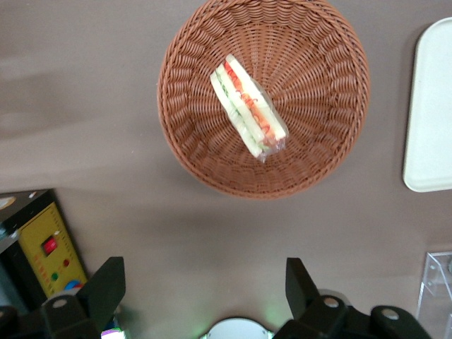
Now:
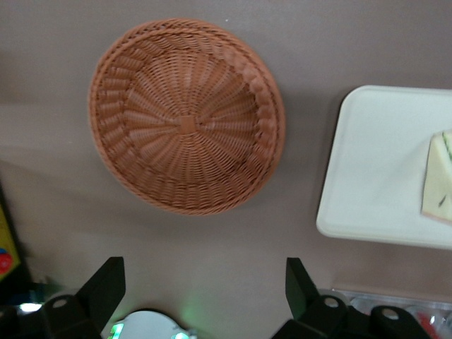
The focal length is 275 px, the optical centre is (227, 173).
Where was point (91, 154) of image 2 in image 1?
[155, 159]
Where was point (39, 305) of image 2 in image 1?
[122, 333]
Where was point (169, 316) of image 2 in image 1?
[254, 321]
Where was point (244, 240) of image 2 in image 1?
[326, 218]
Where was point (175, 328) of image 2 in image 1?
[264, 331]
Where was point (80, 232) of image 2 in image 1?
[150, 248]
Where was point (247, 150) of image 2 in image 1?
[323, 117]
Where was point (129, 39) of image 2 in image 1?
[196, 20]
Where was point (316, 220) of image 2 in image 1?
[403, 179]
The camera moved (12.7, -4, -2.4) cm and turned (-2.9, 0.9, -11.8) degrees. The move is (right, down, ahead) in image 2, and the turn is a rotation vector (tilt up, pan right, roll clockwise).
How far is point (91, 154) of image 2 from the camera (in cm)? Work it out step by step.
Same point in image 1: (155, 159)
Lens distortion: small
Corrected for the turn = (155, 159) rotated by (2.9, -0.9, 11.8) degrees = (156, 130)
Parallax in x = 156 - 91 = 65 px
Pixels from centre = 156 - 227 = -71 px
Depth = (focal length * move right - pixels from centre * move ahead) / parallax = (275 * 12.7 - (-71) * (-2.4)) / 65 = (3492.5 - 170.4) / 65 = 3322.1 / 65 = 51.1 cm
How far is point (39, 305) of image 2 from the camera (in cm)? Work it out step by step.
Same point in image 1: (122, 333)
Lens distortion: small
Corrected for the turn = (122, 333) rotated by (2.9, -0.9, 11.8) degrees = (91, 291)
Parallax in x = 91 - 39 = 52 px
Pixels from centre = 91 - 227 = -136 px
Depth = (focal length * move right - pixels from centre * move ahead) / parallax = (275 * 12.7 - (-136) * (-2.4)) / 52 = (3492.5 - 326.4) / 52 = 3166.1 / 52 = 60.9 cm
